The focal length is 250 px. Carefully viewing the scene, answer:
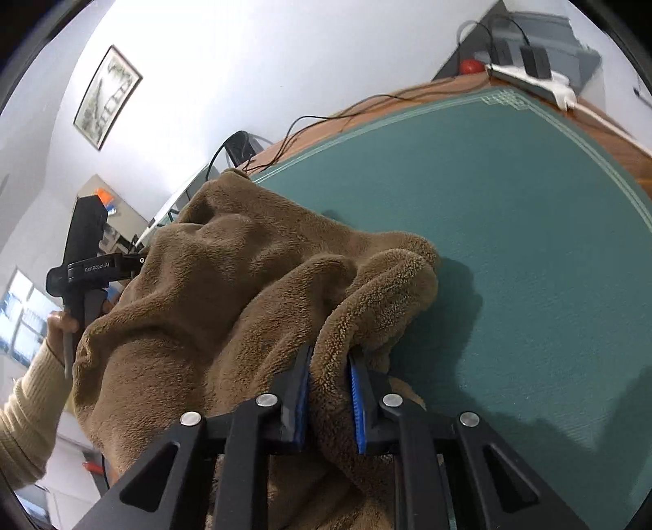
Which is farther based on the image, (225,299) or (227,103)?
(227,103)

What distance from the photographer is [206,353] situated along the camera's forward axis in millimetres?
161

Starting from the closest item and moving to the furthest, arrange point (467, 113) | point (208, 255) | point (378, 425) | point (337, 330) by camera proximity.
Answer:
point (378, 425), point (337, 330), point (208, 255), point (467, 113)

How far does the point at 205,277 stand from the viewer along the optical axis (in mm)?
163

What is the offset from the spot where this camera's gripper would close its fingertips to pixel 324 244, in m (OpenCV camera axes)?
(-0.005, -0.070, 0.076)

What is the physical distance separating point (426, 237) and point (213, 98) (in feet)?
6.988

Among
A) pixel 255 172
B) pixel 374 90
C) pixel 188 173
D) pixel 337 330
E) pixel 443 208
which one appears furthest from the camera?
pixel 188 173

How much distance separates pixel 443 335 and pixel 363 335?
85mm

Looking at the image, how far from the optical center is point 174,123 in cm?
158.5

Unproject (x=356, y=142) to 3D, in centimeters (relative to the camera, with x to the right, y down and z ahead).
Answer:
(5.0, -25.6, 39.8)

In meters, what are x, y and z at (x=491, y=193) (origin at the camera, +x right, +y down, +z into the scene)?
(0.164, -0.092, 0.202)

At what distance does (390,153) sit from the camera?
1.063ft

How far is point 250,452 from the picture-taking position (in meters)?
0.054

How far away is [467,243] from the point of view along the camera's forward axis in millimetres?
190

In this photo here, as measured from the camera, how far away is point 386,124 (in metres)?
0.385

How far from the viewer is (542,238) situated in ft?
0.497

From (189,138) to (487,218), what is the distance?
7.934 feet

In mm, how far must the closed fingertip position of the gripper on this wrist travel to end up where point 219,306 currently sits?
91

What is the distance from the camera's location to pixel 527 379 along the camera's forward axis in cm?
11.4

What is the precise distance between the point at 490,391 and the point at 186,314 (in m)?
0.211

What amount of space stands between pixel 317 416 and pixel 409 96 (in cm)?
62.0

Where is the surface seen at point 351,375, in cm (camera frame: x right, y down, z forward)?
(0.9, 3.5, 9.3)

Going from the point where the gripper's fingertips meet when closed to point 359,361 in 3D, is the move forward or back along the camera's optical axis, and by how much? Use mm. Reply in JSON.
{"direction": "back", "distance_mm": 32}

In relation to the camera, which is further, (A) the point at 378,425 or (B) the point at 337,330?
(B) the point at 337,330

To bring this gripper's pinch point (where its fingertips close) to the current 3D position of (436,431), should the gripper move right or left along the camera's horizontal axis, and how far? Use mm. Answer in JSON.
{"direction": "right", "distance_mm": 33}

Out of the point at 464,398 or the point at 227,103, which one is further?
the point at 227,103

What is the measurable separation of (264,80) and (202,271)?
1914mm
